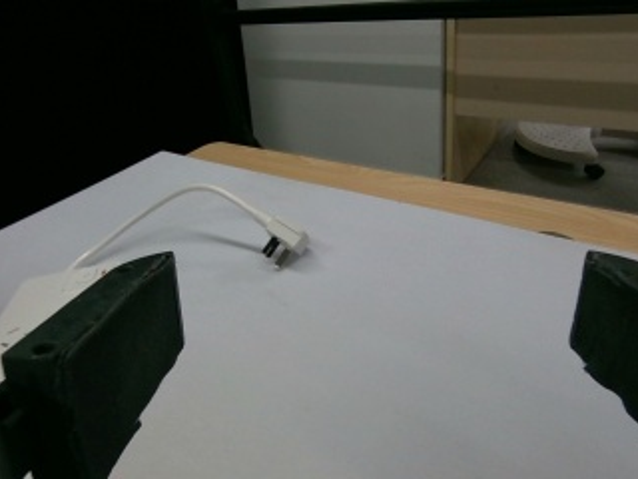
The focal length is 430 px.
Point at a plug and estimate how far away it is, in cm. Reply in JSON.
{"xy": [290, 238], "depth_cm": 36.6}
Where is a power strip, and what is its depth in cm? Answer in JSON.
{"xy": [46, 292], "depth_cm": 35.1}
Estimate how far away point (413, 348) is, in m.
0.29
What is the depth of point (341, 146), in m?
1.68
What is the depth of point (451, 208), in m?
0.46
